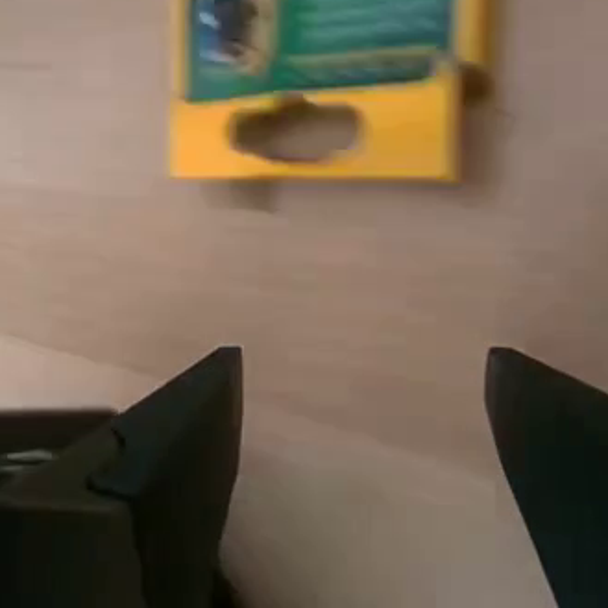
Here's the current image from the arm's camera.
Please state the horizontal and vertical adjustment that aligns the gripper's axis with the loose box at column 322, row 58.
It's 0.9 centimeters to the left and 5.3 centimeters up.
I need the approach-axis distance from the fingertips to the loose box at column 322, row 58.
Still 3.0 centimeters.
